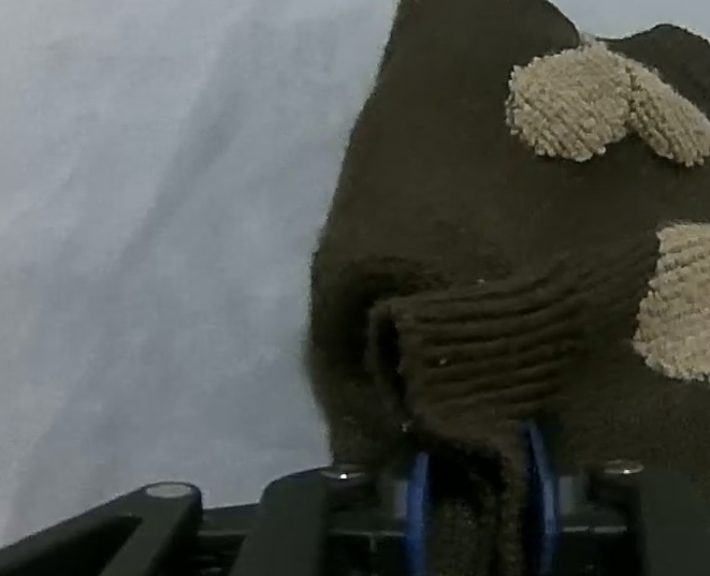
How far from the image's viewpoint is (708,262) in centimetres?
17.5

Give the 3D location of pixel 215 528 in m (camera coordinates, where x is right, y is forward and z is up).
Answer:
(-0.019, 0.098, -0.031)

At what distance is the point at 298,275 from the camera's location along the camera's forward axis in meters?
0.210

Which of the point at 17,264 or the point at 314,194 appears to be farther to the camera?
the point at 314,194

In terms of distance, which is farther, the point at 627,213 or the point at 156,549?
the point at 627,213

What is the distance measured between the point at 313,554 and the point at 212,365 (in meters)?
0.103

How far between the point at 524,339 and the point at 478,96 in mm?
87

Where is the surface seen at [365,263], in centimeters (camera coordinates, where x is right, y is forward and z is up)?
(0.2, 17.0, 0.5)

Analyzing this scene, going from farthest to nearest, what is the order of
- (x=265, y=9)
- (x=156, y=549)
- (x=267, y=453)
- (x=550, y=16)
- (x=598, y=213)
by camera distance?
1. (x=265, y=9)
2. (x=550, y=16)
3. (x=598, y=213)
4. (x=267, y=453)
5. (x=156, y=549)

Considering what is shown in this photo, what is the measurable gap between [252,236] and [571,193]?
3.41 inches

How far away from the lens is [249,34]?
296 millimetres

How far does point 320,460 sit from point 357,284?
3.9cm

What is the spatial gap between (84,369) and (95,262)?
3.5 cm

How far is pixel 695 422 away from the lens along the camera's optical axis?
0.153 metres

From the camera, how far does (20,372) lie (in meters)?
0.172

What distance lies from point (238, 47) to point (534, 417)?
0.194 m

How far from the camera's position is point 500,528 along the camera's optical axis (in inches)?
5.38

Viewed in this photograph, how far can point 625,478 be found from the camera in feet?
0.334

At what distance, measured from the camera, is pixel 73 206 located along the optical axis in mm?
212

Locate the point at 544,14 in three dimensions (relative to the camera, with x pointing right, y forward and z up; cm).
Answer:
(6.0, 24.3, 8.9)

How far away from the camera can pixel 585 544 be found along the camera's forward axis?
0.098 m

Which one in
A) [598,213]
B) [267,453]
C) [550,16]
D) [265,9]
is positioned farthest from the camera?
[265,9]

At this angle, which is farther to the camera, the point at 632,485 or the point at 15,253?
the point at 15,253
